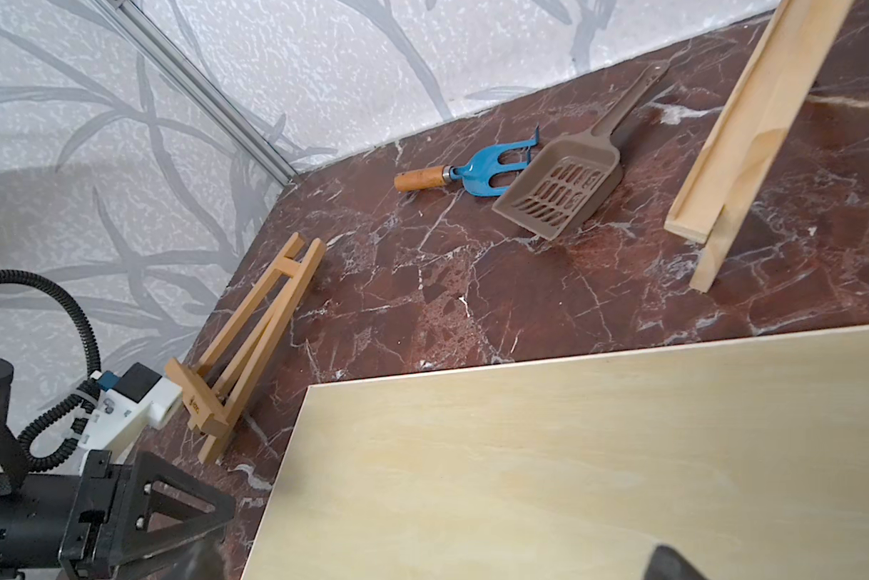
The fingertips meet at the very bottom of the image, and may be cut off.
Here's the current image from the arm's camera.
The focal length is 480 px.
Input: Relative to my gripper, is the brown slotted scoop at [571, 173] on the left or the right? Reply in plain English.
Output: The lateral correction needed for the brown slotted scoop at [571, 173] is to the right.
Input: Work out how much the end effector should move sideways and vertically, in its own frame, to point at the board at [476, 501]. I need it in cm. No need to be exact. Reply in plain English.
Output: The alignment correction needed for the board at [476, 501] in the gripper's own frame is 3 centimetres to the right and 18 centimetres down.
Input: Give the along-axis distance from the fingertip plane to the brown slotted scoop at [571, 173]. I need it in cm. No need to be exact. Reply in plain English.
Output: Along the tool axis, the brown slotted scoop at [571, 173] sits beyond the tool tip by 39 centimetres.
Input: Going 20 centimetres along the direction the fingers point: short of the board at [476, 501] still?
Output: No
